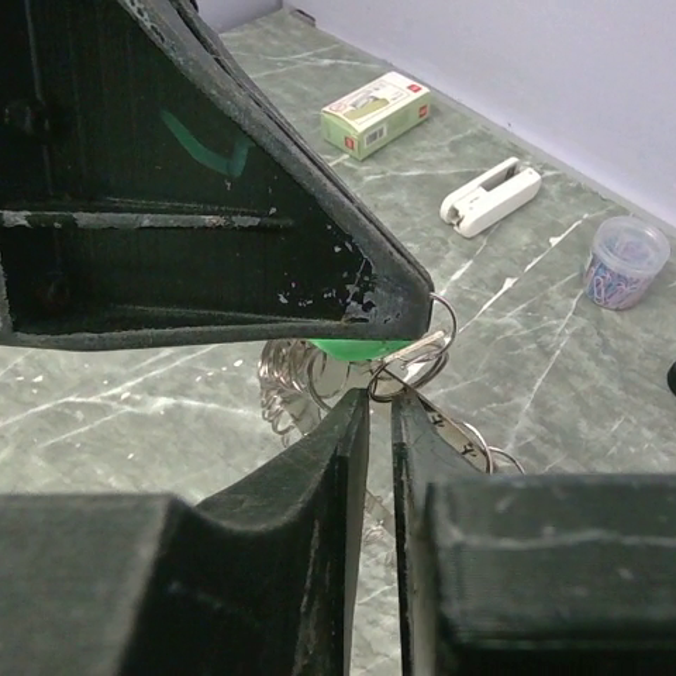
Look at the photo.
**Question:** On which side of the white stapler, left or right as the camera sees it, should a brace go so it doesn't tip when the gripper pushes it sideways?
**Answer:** Right

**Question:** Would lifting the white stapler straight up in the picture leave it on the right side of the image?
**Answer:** Yes

